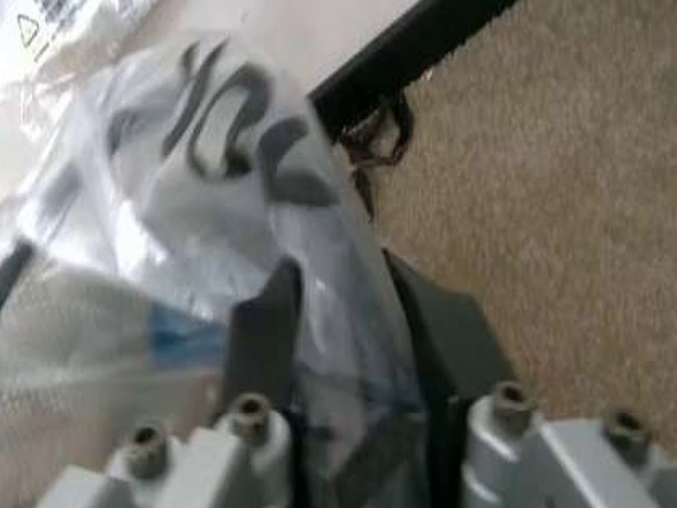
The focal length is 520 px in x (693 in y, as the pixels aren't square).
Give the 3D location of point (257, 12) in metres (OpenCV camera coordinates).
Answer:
(-0.067, -0.147, 0.428)

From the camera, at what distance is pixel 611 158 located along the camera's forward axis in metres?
0.375

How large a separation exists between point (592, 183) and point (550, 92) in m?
0.068

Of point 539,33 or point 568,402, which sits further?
point 539,33

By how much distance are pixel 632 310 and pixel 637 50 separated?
0.145 m

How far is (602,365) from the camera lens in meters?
0.335

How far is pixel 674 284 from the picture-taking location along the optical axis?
0.331 meters

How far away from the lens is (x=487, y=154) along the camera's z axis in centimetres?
42.5

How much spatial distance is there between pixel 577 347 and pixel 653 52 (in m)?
0.165

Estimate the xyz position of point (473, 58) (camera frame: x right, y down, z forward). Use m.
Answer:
(0.112, -0.123, 0.460)

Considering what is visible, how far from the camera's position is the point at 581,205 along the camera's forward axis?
0.374m

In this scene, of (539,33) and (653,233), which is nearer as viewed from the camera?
(653,233)

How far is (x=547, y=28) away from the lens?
0.432m

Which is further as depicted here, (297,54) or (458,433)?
(297,54)

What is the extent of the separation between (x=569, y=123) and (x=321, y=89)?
20.5 cm

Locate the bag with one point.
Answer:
(323, 365)

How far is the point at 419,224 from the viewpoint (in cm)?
43.6

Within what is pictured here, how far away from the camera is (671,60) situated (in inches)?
14.81
